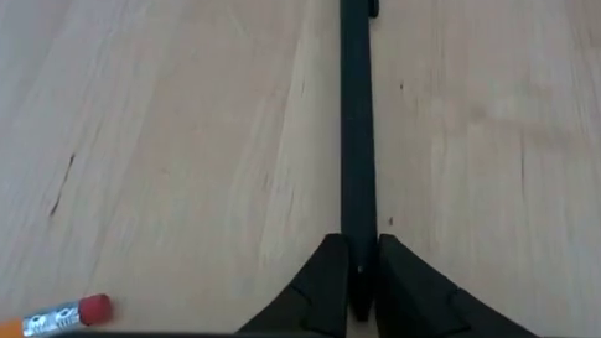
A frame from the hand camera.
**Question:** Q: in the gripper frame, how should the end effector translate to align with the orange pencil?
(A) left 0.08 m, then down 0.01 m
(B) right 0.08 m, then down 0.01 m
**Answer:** A

